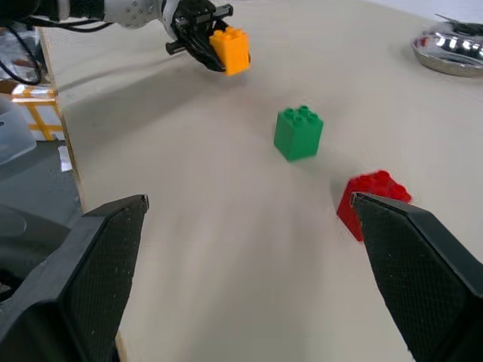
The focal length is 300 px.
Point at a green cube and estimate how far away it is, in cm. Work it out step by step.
Location: (299, 126)
Endpoints: (294, 160), (303, 105)
Apparent size = √((303 - 294)² + (160 - 105)²) = 56 px
Physical size ≈ 5.1 cm
Depth = focal length × physical size / apparent size = 300 × 5.1 / 56 = 27.3 cm
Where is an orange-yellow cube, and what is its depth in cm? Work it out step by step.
Location: (229, 43)
Endpoints: (224, 31), (244, 70)
Apparent size = √((244 - 224)² + (70 - 31)²) = 44 px
Physical size ≈ 5.4 cm
Depth = focal length × physical size / apparent size = 300 × 5.4 / 44 = 36.8 cm
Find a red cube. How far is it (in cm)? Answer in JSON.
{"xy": [378, 182], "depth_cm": 21.0}
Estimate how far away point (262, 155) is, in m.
0.288
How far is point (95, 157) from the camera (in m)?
0.284
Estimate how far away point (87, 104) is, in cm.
35.4
